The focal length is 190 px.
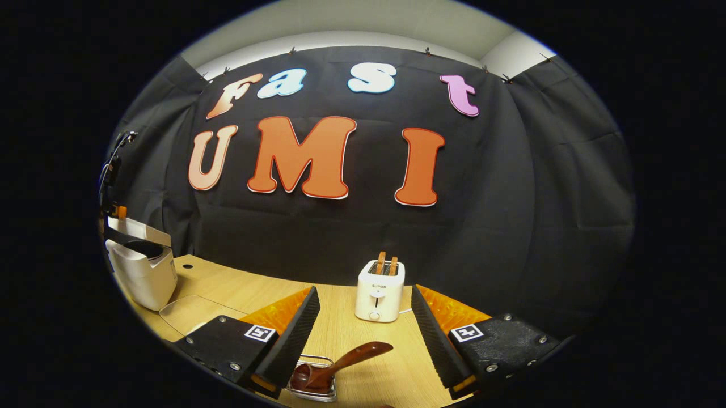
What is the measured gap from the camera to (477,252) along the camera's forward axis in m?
0.633

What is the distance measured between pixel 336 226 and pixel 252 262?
0.422 meters

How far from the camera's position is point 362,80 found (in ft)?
1.946

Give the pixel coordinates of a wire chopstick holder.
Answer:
[312,390]

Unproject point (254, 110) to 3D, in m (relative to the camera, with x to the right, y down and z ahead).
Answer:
(-0.468, -0.478, 0.562)

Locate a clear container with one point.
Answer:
(193, 311)

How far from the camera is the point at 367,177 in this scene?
63.1cm

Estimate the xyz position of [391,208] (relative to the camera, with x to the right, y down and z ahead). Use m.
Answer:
(0.099, 0.001, 0.656)

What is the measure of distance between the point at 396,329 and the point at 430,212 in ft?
1.604

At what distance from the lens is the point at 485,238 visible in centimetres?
62.4

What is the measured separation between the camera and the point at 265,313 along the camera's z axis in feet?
0.282

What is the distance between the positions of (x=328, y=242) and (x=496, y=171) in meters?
0.786

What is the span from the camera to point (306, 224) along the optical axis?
63.7cm

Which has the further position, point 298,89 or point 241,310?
point 298,89

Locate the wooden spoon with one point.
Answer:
[340, 362]

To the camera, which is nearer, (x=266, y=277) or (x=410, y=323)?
(x=410, y=323)

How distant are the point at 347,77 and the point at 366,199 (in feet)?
1.992

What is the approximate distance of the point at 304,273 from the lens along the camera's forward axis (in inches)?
26.28

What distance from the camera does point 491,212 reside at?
627 mm
